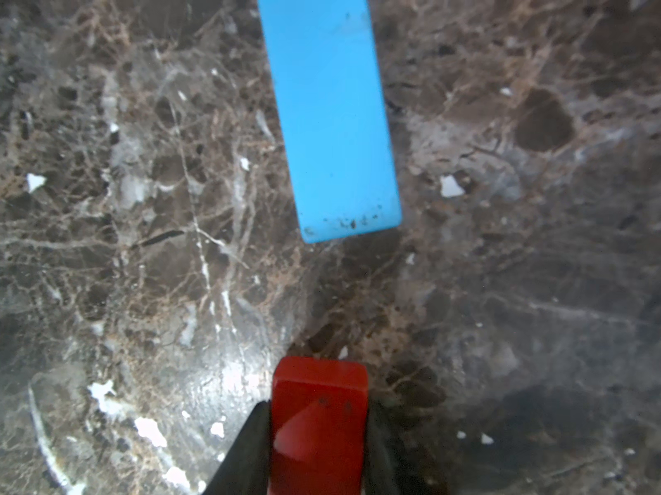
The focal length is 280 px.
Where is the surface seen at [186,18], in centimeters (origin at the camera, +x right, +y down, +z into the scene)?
(-4.8, -7.1, 9.1)

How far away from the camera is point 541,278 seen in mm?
90

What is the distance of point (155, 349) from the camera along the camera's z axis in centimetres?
10.1

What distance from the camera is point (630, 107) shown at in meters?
0.085

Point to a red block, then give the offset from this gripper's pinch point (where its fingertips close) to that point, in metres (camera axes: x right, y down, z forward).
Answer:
[319,399], offset (0.002, -0.010, -0.011)

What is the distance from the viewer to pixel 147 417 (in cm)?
10.3

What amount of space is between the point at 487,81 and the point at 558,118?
0.023 metres

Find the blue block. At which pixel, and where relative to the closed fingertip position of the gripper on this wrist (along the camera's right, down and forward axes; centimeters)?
(334, 120), offset (0.6, -8.5, -1.8)

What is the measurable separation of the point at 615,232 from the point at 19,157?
0.204 metres

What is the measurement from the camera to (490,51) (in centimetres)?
8.6

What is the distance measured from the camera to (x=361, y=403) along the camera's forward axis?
8.2 centimetres

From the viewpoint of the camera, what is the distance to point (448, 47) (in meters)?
0.087

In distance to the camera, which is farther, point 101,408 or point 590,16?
point 101,408

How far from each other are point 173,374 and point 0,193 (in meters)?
0.094

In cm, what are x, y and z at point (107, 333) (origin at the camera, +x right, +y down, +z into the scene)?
(-8.6, 3.1, 10.2)

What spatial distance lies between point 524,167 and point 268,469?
4.51 inches

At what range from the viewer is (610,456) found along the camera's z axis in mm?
93
